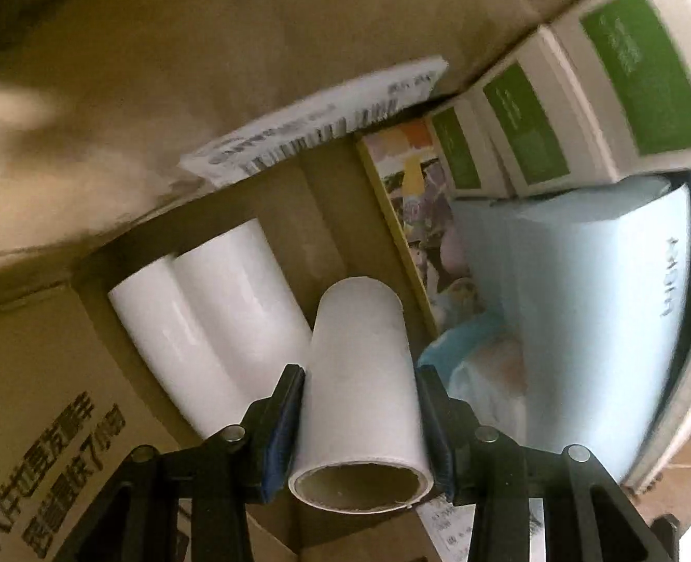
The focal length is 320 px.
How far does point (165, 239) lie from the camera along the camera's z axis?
0.185 meters

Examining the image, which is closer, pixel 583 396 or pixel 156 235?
pixel 583 396

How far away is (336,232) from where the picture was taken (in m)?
0.198

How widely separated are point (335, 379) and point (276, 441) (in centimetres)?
3.1

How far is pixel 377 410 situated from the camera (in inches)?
3.42

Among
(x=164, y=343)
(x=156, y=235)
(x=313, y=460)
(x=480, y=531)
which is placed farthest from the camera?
(x=156, y=235)

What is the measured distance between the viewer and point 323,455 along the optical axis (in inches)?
3.03

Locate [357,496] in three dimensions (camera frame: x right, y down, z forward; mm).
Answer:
(3, 79, 98)

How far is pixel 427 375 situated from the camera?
0.352 ft

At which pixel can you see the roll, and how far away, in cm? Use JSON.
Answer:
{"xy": [361, 398], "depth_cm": 9.1}

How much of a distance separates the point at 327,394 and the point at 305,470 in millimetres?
26

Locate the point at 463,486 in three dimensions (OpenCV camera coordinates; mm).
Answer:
(26, 47, 59)

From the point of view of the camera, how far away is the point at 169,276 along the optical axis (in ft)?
0.472

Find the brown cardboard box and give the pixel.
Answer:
(86,362)

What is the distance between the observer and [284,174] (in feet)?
0.611

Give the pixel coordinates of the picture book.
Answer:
(413,216)

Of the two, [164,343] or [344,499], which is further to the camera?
[164,343]

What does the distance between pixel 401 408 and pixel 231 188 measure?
16.0 cm

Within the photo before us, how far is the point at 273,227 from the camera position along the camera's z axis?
192 mm

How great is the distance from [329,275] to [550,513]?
0.573ft
